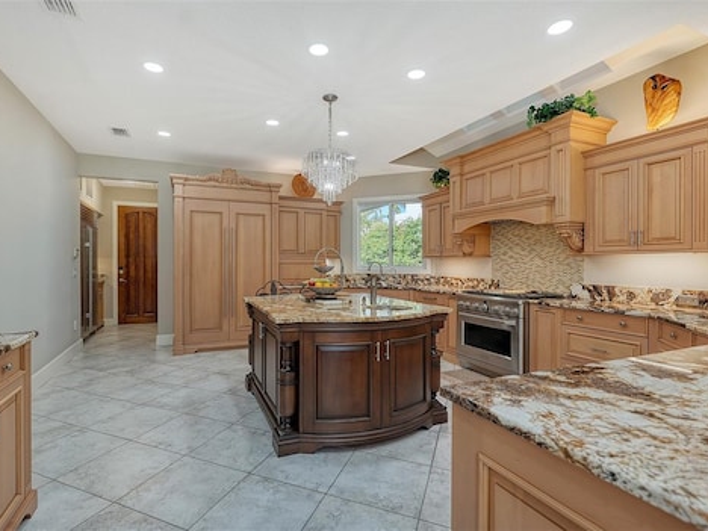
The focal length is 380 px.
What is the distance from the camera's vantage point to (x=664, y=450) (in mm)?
702

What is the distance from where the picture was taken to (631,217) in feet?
10.7

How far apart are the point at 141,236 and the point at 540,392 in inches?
306

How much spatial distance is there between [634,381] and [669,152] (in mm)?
2790

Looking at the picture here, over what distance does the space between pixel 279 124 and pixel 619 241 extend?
3.36m

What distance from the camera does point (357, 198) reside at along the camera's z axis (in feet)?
20.5

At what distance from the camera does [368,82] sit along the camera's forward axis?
315 cm

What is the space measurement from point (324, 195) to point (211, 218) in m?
2.00

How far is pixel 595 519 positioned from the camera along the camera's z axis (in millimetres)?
686

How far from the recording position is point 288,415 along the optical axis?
2.34 metres

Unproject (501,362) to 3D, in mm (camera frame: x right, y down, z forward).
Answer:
(1430, 951, 3875)

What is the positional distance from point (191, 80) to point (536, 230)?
372 centimetres

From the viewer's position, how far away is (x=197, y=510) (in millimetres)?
1791

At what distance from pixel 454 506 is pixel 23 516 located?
1909 mm

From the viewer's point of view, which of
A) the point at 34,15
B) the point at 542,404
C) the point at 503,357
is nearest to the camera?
the point at 542,404

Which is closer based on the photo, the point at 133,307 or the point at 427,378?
the point at 427,378

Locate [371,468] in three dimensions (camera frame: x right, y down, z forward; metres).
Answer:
(0.09, 1.17, 2.23)

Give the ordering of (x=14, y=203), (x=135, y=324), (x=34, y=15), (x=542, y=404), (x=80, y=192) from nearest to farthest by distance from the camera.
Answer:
(x=542, y=404), (x=34, y=15), (x=14, y=203), (x=80, y=192), (x=135, y=324)

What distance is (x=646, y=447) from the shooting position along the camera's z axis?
0.71 metres

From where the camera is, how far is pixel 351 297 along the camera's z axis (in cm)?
355

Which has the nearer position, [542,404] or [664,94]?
[542,404]

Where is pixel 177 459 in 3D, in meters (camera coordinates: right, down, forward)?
(-1.07, 1.17, 2.25)

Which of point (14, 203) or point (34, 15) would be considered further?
point (14, 203)
